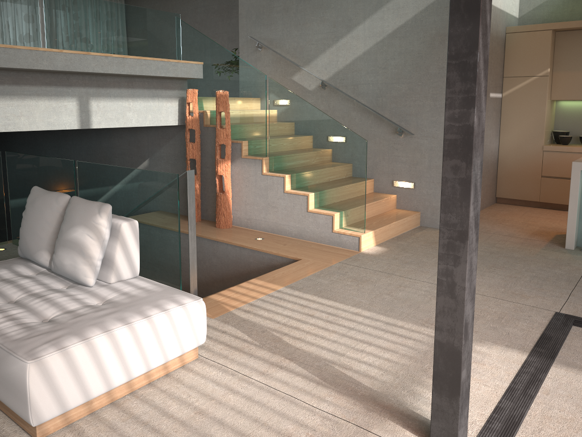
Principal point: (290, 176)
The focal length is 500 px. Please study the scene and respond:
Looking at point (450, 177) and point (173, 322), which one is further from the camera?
point (173, 322)

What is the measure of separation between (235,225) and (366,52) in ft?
8.90

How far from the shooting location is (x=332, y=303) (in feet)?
12.2

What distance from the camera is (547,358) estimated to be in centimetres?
293

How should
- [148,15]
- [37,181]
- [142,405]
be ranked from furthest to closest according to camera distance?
[148,15]
[37,181]
[142,405]

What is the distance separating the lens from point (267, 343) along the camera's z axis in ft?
10.2

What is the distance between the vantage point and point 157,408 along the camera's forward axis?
2437 millimetres

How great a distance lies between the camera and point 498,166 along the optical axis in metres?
7.46

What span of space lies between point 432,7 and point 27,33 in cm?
426

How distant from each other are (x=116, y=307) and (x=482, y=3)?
2.25 m

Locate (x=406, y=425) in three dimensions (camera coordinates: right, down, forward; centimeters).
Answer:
(53, 115, 232)

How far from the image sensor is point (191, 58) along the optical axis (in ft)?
20.9

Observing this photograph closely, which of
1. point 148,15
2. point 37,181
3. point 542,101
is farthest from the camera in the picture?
point 542,101

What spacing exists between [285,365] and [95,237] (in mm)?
1340

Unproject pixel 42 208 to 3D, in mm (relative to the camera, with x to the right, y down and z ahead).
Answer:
(-1650, 214, 3333)

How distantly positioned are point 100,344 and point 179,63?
4133 millimetres

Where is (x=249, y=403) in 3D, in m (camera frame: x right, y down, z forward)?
(-0.21, 1.12, 2.48)

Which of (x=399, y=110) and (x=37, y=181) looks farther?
(x=399, y=110)

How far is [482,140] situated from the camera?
6.60ft

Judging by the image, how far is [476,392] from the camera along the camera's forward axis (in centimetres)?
258

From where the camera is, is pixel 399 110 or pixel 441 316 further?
pixel 399 110

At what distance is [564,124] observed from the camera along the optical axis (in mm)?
7414

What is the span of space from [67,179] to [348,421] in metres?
3.26
